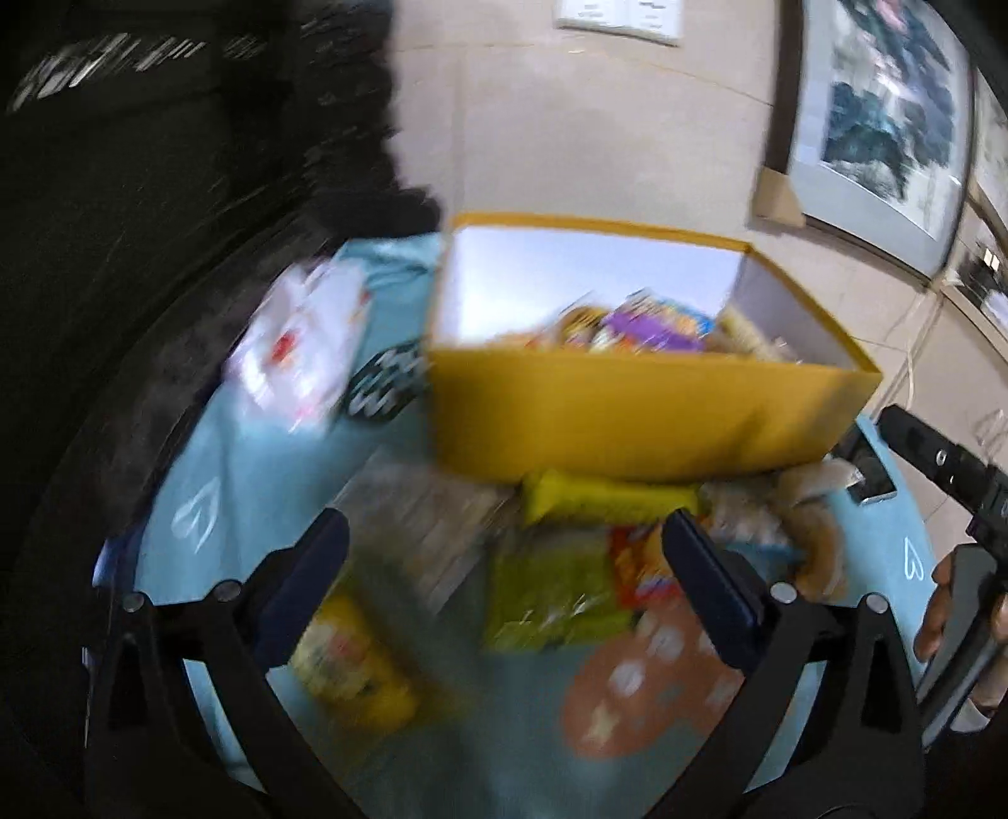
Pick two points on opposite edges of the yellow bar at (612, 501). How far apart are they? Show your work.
Real span ≈ 2.7 cm
Edges: (612, 480), (612, 525)
Span in pixels = 525 - 480 = 45 px
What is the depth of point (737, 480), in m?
0.25
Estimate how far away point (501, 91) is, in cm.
40.4
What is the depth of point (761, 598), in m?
0.06
